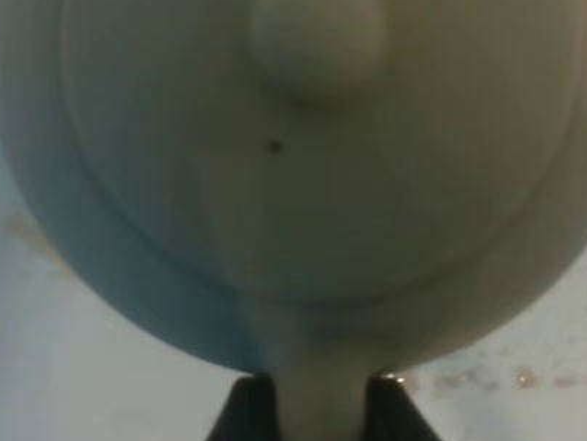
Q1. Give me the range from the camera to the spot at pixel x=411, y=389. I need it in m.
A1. It's 0.208 m away.

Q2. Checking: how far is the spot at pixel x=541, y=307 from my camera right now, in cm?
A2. 20.1 cm.

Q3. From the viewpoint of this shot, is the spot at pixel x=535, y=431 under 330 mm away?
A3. yes

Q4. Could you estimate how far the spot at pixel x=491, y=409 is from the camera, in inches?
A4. Its depth is about 8.2 in.

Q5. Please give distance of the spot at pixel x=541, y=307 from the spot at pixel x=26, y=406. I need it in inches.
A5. I get 4.8 in.

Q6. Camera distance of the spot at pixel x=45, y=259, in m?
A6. The depth is 0.200 m.

